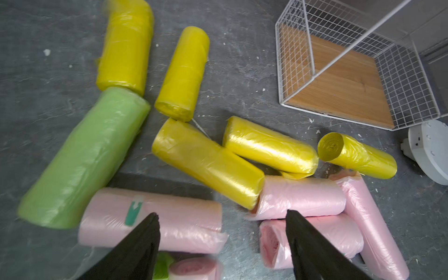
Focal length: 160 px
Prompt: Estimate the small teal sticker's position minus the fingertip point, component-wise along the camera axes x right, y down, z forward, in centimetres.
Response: -8.8, 1.9, 6.0

